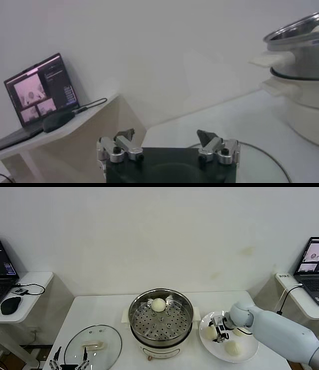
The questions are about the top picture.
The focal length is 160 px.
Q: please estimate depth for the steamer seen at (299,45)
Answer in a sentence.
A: The camera is separated from the steamer seen at (299,45) by 25.0 centimeters.
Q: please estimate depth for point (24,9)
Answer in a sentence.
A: The camera is separated from point (24,9) by 69.4 centimeters.
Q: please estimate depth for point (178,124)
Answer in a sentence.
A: The camera is separated from point (178,124) by 66.1 centimeters.
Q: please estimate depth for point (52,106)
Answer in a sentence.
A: The camera is separated from point (52,106) by 74.7 centimeters.
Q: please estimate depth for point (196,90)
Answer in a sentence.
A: The camera is separated from point (196,90) by 67.2 centimeters.
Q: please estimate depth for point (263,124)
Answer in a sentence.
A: The camera is separated from point (263,124) by 43.9 centimeters.
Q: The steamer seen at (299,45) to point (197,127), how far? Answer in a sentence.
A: Measured point to point, the steamer seen at (299,45) and point (197,127) are 38.5 centimeters apart.
